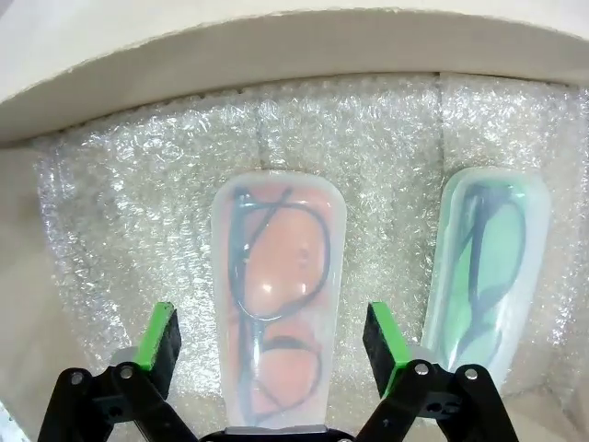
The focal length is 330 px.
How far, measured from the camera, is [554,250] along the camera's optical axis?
6.78 inches

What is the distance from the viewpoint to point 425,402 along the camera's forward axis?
86 millimetres

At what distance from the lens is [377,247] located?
0.175 meters

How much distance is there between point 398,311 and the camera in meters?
0.186

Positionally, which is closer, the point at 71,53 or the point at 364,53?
the point at 71,53

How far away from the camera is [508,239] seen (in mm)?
149

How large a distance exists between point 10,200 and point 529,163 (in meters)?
0.286

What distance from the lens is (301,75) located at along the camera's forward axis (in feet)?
0.458

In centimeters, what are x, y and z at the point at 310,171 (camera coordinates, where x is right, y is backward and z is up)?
(0.8, -16.4, 2.8)

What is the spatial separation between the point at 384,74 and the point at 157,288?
17.2cm

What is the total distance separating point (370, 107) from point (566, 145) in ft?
0.435

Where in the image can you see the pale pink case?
(275, 277)

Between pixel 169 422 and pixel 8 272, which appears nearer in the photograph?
pixel 169 422

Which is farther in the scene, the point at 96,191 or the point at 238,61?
the point at 96,191

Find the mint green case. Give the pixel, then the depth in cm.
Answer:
(483, 263), 15.0 cm

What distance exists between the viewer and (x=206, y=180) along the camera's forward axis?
0.165 m

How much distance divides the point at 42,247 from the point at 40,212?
0.020 meters

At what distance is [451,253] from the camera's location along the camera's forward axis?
15.1cm

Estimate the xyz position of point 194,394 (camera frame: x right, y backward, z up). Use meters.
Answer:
(-0.071, -0.208, -0.118)
